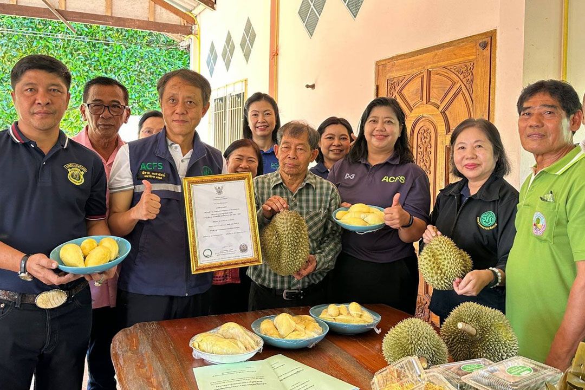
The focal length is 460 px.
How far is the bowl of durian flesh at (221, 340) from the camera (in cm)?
157.8
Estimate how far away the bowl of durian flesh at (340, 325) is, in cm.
185.3
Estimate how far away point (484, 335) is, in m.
1.48
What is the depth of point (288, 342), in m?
1.69
